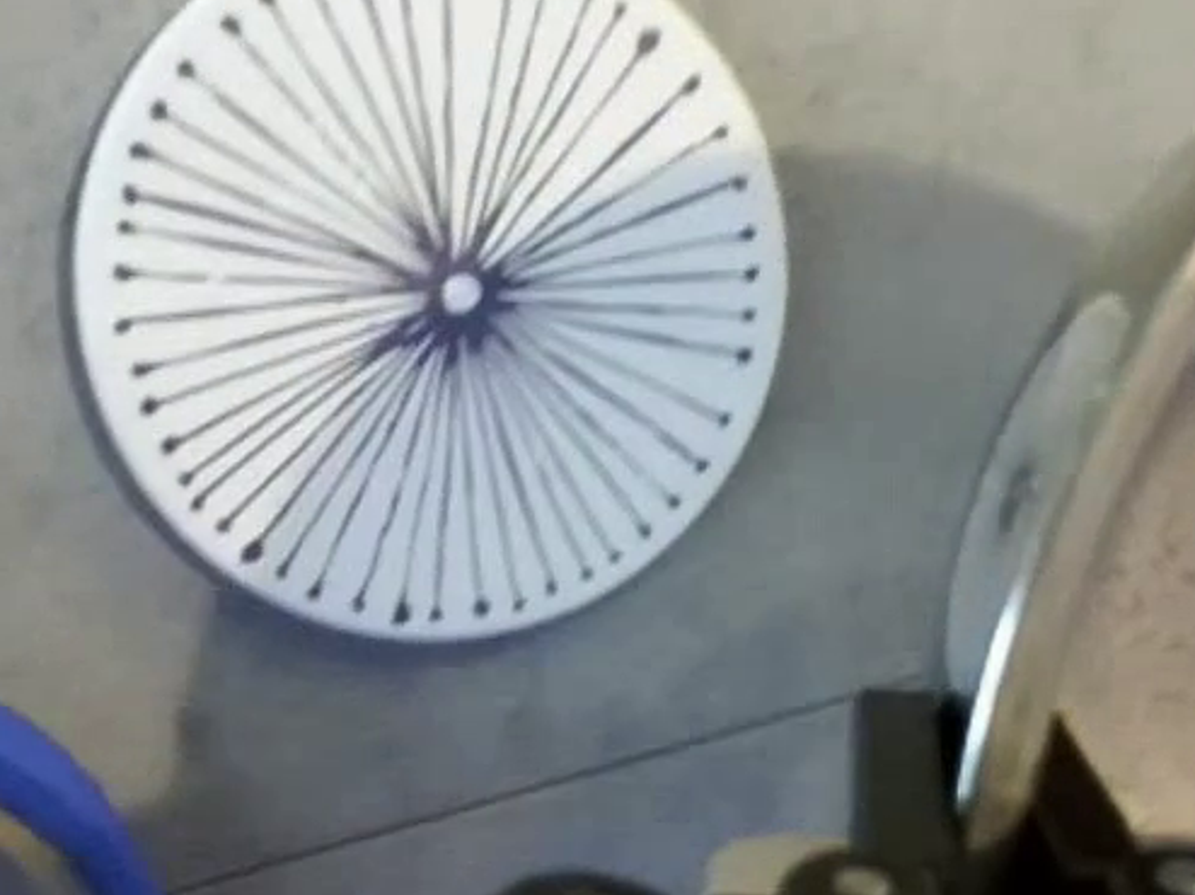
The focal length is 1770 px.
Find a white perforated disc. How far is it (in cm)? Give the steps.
Location: (424, 206)
Endpoints: (73, 273), (784, 273)
Size in pixels = 784 - 73 = 711 px
Actual size ≈ 10.4 cm
Depth = focal length * actual size / size in pixels = 1770 * 10.4 / 711 = 25.9 cm
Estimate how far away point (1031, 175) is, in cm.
29.0
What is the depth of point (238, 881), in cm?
27.5
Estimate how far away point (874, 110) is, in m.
0.277
